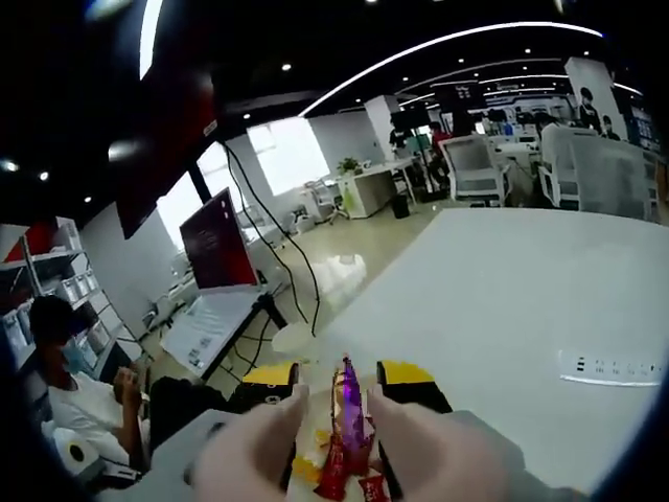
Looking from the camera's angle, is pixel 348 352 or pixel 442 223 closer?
pixel 348 352

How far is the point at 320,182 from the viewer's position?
441.3 cm

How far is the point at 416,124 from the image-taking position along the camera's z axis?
9.488 feet

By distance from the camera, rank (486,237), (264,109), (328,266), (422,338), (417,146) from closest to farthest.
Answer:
(422,338) < (486,237) < (328,266) < (417,146) < (264,109)

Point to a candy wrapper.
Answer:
(346,413)

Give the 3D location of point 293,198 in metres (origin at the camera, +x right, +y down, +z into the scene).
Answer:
(-1.008, -1.370, 4.778)

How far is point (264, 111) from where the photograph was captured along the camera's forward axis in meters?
3.85

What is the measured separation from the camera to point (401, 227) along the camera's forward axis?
2865mm

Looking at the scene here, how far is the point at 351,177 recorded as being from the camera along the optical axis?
3.47 m

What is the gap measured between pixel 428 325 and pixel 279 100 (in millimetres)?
4573

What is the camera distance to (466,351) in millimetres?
277

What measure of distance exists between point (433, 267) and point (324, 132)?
5.51m

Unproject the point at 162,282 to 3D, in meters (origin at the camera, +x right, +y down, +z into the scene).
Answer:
(-3.176, 0.432, 3.061)

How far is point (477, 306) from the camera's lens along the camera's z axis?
1.127 ft

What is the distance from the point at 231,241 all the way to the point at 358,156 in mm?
5874

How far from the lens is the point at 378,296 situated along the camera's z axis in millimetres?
497

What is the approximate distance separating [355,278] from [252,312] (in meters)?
1.76

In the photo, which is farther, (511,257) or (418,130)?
(418,130)
